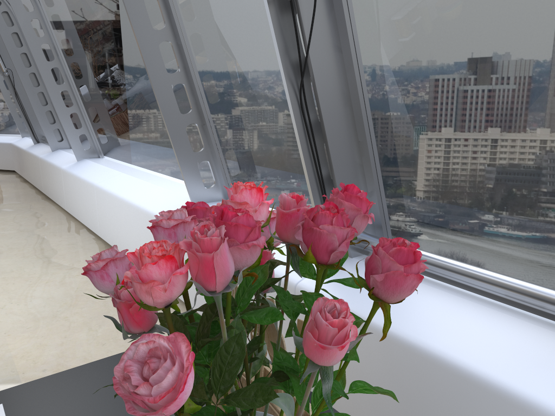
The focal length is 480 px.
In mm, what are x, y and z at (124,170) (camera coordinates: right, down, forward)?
(-1718, -417, 5394)

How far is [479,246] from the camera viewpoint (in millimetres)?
2038

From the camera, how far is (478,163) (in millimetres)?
1873

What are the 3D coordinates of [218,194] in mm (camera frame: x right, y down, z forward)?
(-462, -104, 3777)

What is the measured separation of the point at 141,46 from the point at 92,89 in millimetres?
2675

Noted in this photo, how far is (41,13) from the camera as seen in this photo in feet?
19.2

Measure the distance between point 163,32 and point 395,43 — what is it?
6.31 ft

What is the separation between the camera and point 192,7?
3.06 meters

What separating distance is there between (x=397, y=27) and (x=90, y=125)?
5.36 meters

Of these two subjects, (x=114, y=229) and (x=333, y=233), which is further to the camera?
(x=114, y=229)

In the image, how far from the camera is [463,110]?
1.82 m

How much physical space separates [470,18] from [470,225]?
0.83 meters

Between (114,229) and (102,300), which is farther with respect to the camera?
(114,229)

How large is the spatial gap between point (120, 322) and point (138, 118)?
14.9 ft

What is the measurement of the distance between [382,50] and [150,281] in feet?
6.04

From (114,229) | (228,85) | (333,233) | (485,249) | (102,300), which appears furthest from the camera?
(114,229)

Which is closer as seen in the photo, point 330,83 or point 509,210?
point 509,210

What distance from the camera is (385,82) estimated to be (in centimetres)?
207

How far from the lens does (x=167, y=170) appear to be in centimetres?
472

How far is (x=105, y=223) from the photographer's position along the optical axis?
4.98 metres

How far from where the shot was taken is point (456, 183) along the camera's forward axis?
6.55ft

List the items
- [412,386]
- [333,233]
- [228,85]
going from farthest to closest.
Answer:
[228,85] > [412,386] > [333,233]

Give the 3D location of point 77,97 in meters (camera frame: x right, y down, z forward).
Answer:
(-2.60, -1.43, 6.24)
